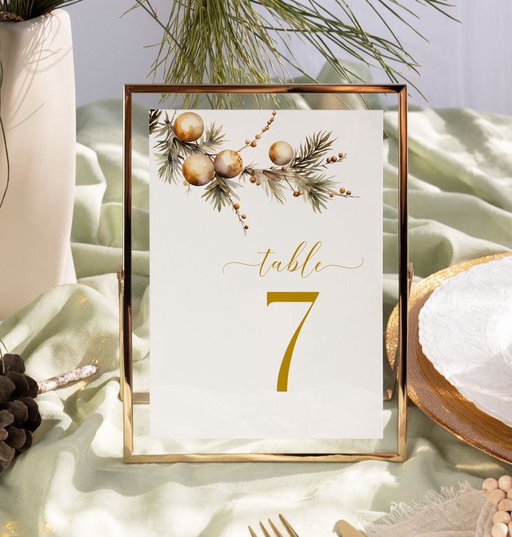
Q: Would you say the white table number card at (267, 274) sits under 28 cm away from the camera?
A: No
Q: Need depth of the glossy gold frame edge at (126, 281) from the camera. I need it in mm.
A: I'd estimate 512 mm.
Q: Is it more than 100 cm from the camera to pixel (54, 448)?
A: No
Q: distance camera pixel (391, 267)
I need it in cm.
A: 51.6 cm.
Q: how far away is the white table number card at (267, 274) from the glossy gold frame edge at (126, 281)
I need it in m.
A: They're about 0.077 m apart.
